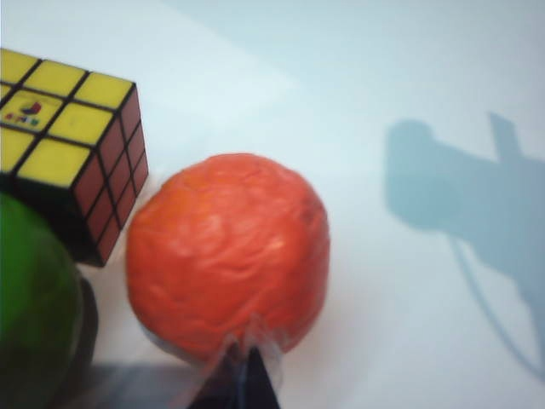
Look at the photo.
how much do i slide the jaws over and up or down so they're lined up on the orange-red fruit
0.6 centimeters to the left and 1.5 centimeters up.
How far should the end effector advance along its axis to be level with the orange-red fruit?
About 2.7 centimeters.
